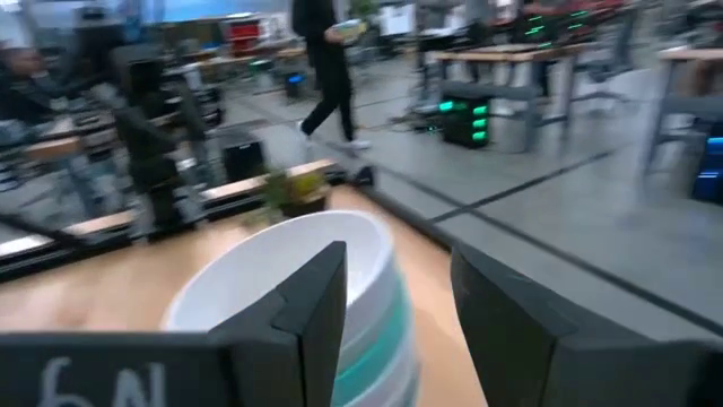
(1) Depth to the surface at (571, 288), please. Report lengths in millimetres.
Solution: About 1750 millimetres
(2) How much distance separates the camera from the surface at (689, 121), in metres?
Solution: About 2.820 metres
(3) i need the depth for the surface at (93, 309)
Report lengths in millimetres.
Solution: About 509 millimetres
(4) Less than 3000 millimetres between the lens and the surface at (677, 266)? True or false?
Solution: True
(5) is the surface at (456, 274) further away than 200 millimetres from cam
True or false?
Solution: False
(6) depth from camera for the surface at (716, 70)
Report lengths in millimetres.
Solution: About 2374 millimetres
